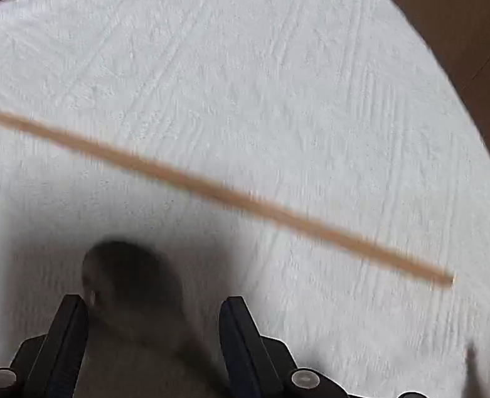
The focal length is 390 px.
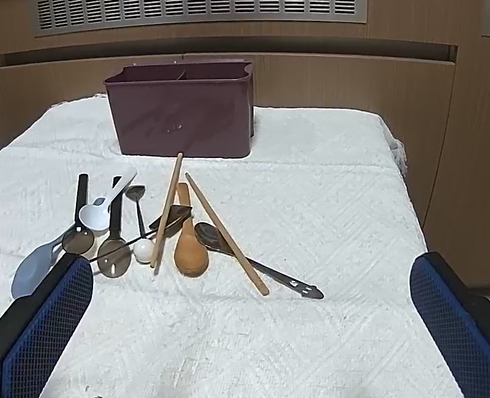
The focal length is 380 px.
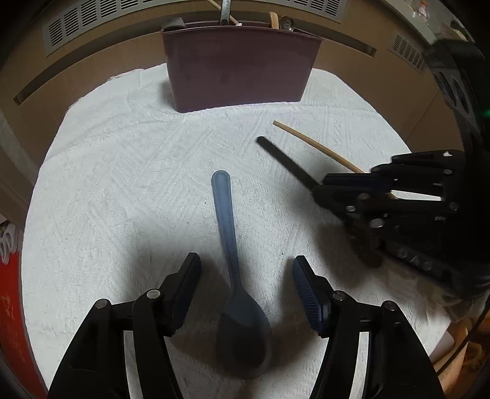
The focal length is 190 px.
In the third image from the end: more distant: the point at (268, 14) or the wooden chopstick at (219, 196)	The point at (268, 14)
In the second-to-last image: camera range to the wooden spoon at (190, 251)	13.1 in
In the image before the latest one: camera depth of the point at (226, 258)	13.3 in
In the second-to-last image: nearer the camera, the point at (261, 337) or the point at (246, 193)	The point at (261, 337)
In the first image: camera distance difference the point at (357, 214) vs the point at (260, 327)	0.9 in
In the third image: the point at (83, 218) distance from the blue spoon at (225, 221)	5.2 in
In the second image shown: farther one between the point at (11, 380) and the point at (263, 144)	The point at (263, 144)
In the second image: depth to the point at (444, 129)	22.2 in
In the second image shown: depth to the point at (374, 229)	13.9 in
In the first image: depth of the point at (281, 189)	5.9 in
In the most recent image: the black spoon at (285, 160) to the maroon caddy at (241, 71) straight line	4.5 in
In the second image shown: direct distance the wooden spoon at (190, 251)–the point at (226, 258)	1.3 in
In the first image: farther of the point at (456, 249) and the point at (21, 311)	The point at (456, 249)
